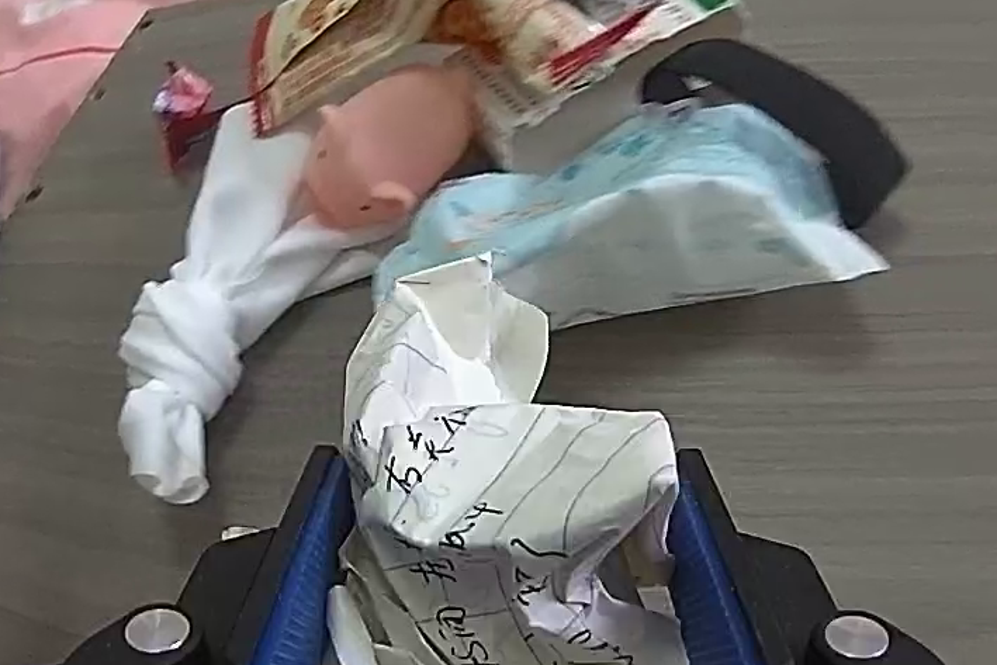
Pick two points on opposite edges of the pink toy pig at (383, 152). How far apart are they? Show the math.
Real size ≈ 5.1 cm
Edge pixels: (303, 192), (476, 107)
Size in pixels = sqrt((476 - 303)^2 + (192 - 107)^2) = 193 px
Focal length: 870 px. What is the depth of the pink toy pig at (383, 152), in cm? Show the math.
Distance = focal length * real size / size in pixels = 870 * 5.1 / 193 = 23.0 cm
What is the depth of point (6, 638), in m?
0.179
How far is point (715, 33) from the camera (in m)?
0.236
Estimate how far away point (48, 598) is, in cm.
18.5
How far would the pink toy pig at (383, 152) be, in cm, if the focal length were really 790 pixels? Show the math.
Distance = focal length * real size / size in pixels = 790 * 5.1 / 193 = 20.9 cm
